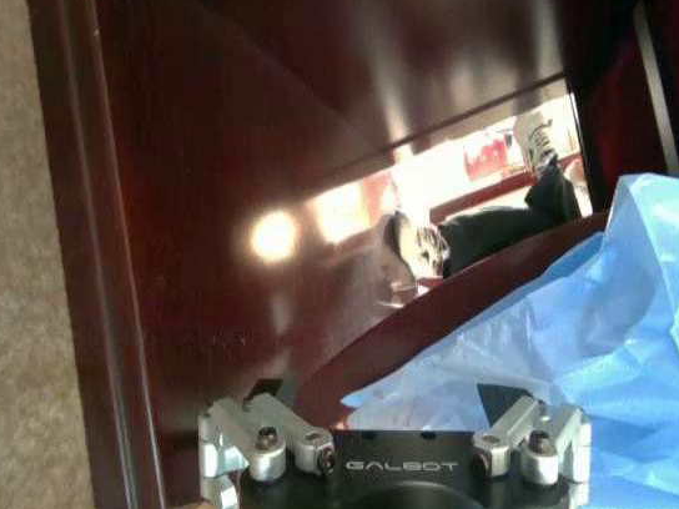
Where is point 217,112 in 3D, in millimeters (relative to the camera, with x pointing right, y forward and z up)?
(-145, 498, 128)

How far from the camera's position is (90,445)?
355mm

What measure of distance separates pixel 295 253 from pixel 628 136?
2.530 feet

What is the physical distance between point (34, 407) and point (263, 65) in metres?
0.44

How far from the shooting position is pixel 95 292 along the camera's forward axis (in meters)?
0.35

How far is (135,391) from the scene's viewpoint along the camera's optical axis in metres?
0.34

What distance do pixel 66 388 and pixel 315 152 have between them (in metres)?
0.49

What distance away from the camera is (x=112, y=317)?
34.9 cm

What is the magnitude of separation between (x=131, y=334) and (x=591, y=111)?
1.16m

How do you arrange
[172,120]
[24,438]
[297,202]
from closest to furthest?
[24,438]
[172,120]
[297,202]

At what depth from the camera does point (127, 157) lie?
14.22 inches

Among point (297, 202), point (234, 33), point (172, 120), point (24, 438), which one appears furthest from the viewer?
point (297, 202)

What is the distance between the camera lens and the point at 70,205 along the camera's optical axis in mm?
363

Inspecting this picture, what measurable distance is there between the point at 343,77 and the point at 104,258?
0.52 metres

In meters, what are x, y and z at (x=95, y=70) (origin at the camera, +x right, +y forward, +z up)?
(-0.206, 0.357, 0.117)

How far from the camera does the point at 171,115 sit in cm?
42.3

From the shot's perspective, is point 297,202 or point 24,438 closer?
point 24,438

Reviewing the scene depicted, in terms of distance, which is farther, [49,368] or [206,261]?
[206,261]

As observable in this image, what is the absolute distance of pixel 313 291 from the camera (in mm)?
662

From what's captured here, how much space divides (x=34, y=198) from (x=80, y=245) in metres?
0.05

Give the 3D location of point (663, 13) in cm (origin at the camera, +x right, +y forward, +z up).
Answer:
(52.6, 61.6, 29.4)

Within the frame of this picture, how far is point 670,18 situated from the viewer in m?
0.60

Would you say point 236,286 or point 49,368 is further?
point 236,286
